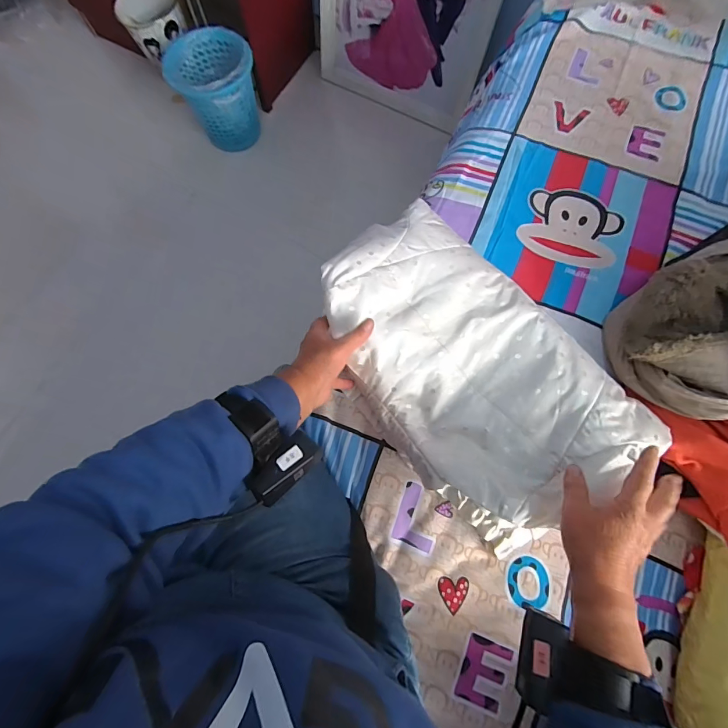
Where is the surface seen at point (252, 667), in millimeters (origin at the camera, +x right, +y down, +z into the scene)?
(-67, 183, 229)

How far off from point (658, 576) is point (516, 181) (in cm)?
63.1

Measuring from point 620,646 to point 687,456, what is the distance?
10.77 inches

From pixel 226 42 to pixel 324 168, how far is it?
592mm

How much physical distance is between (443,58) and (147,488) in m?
1.48

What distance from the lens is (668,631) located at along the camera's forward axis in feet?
1.61

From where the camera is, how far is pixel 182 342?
1.86m

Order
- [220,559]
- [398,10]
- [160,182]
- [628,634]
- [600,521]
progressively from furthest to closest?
[160,182]
[398,10]
[220,559]
[600,521]
[628,634]

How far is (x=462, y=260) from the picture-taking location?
0.54 metres

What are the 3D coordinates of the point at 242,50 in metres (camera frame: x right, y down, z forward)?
(-0.372, -0.961, 1.173)

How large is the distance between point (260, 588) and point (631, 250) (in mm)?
724

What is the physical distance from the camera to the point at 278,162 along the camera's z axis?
1.75 m

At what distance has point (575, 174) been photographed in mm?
664

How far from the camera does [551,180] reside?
664 millimetres

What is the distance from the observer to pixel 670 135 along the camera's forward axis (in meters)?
0.68

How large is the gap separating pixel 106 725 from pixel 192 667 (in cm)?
6.7

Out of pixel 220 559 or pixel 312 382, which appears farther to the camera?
pixel 220 559

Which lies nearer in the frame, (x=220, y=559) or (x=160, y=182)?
(x=220, y=559)

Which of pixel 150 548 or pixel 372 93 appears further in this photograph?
pixel 372 93

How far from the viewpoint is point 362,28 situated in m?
1.28

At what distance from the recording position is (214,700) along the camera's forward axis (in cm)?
20.7

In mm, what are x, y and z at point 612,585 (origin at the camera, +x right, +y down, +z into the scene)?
(221, 198, 340)

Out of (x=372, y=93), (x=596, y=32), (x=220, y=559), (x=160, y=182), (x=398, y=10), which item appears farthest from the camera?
(x=160, y=182)
